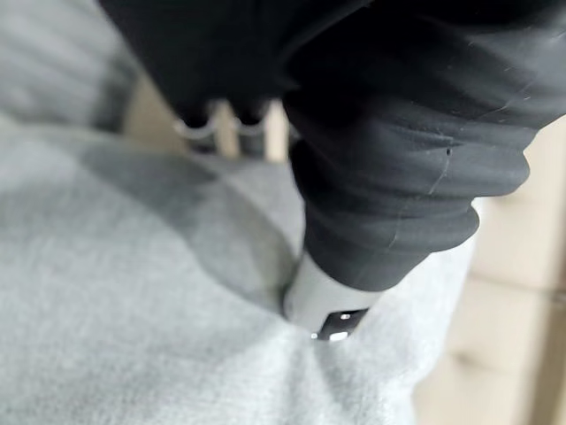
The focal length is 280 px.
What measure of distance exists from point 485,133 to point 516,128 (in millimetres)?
15

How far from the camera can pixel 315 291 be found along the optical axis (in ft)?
0.369

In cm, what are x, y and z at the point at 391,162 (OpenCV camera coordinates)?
(2.7, -1.8, 7.4)

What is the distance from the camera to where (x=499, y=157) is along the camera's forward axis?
0.078m

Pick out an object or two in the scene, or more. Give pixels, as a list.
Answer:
- grey cloth (133, 309)

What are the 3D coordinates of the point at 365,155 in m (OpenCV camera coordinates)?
(0.020, -0.019, 0.074)

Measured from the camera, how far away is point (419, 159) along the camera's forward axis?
0.075m

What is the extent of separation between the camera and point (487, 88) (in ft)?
0.198

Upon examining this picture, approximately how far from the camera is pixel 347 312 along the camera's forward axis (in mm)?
115

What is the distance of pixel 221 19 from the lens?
10.0 centimetres

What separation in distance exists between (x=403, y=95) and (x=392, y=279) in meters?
0.060

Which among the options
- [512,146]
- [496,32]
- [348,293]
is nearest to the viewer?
[496,32]

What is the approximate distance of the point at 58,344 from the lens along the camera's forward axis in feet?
0.347

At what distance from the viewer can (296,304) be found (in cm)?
12.2

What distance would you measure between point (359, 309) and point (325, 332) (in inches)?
0.86

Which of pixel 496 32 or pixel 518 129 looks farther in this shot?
pixel 518 129

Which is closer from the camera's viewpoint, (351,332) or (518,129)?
(518,129)

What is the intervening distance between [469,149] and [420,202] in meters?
0.018
